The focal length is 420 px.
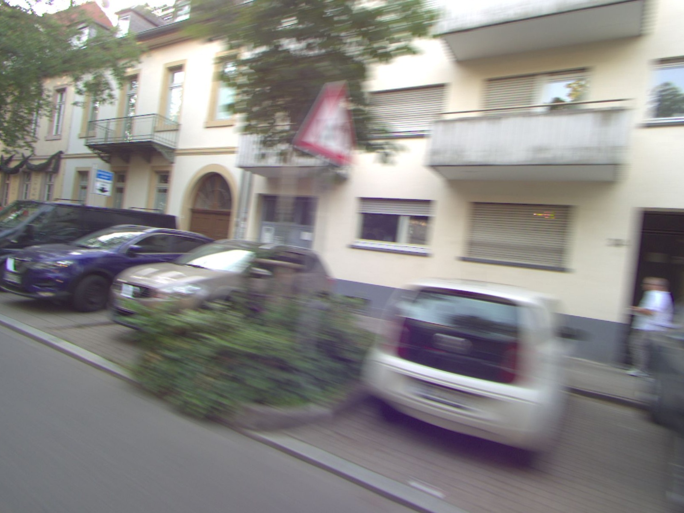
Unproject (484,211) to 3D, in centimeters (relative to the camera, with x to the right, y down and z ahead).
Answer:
(323, -96, 949)

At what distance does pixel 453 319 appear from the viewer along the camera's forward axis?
4.65 metres

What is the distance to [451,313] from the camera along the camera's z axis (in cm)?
470

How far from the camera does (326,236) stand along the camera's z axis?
1162 centimetres

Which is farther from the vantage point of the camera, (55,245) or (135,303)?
(55,245)

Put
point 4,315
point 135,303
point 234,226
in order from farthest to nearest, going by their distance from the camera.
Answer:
point 234,226, point 4,315, point 135,303

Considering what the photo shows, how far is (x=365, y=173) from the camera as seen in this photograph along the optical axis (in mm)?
11117

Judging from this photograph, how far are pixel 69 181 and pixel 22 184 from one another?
5.21 m

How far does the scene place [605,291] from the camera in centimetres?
805

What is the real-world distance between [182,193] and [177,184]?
0.45m

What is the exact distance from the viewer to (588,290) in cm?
820

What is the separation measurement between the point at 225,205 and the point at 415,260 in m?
7.13

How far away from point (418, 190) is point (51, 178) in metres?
18.6

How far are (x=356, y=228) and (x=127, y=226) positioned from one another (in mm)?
5489

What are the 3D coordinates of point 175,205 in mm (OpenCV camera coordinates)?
(-5924, -1732, 15168)

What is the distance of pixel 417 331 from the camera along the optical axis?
12.0 feet

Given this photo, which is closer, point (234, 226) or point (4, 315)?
point (4, 315)

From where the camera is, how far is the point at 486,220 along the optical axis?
945 cm

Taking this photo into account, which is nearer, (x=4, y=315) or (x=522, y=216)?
(x=4, y=315)

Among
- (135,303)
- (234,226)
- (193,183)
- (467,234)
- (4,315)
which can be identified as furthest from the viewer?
(193,183)

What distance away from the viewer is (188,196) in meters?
15.0

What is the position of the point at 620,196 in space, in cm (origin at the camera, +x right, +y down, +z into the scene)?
(538, -111, 806)

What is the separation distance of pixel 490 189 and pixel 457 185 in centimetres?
75
